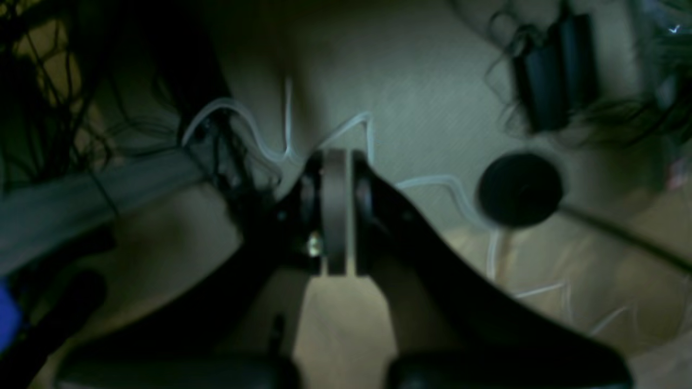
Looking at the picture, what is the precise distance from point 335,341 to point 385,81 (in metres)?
0.308

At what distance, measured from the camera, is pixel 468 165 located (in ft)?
1.090

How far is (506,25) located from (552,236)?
241mm

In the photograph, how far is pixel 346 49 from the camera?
30.1cm

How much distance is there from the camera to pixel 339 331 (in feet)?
1.178

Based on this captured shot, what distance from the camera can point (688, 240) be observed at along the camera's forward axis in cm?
34.7

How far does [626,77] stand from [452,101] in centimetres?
17.4

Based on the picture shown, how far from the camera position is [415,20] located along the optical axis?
11.50 inches

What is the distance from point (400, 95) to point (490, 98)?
96 millimetres

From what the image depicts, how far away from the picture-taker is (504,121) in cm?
31.9

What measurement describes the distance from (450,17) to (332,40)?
11.9cm

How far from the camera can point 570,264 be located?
36.0 cm

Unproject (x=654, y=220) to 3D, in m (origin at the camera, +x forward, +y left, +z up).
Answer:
(0.343, -0.362, -0.030)

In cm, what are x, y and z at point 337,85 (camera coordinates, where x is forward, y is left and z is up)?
(31.1, 0.9, 11.5)

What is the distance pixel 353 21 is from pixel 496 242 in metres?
0.294

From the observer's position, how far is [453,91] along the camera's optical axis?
31.0cm

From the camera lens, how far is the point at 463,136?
32.3 centimetres

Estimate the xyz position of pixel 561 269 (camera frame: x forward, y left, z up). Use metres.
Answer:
(0.362, -0.264, -0.091)
